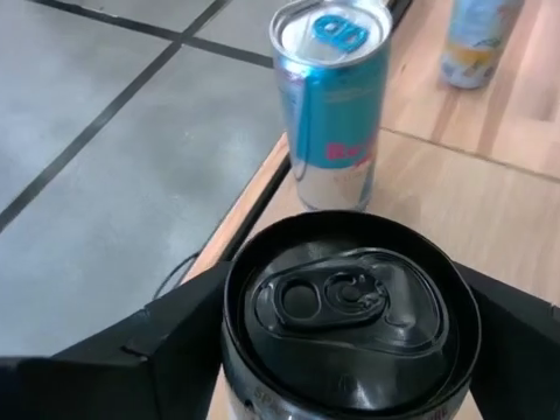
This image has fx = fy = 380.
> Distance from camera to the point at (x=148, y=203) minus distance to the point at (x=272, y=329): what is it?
138.7 cm farther.
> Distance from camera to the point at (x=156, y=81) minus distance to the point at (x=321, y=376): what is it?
178.1 cm farther.
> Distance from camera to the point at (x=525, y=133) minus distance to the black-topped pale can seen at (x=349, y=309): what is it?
25.4 cm farther.
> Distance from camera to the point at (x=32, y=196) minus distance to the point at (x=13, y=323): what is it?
28.8 cm farther.
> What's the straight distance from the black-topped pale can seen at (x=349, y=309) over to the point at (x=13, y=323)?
approx 152.6 cm
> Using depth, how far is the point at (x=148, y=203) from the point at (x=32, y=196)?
Somewhere around 50.2 cm.
